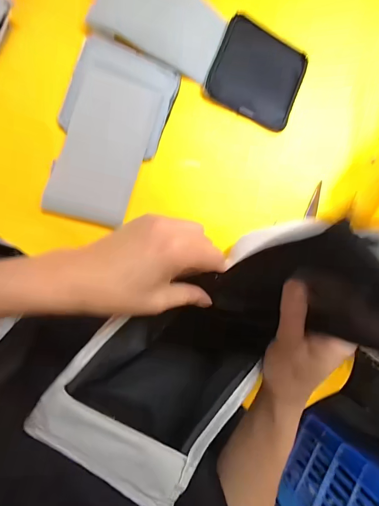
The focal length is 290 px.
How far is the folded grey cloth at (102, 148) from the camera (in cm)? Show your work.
Edges: (126, 77), (79, 219)
True size: about 18.8 cm
Size in pixels = sqrt((126 - 79)^2 + (219 - 77)^2) = 150 px
Distance = focal length * true size / size in pixels = 290 * 18.8 / 150 = 36.3 cm
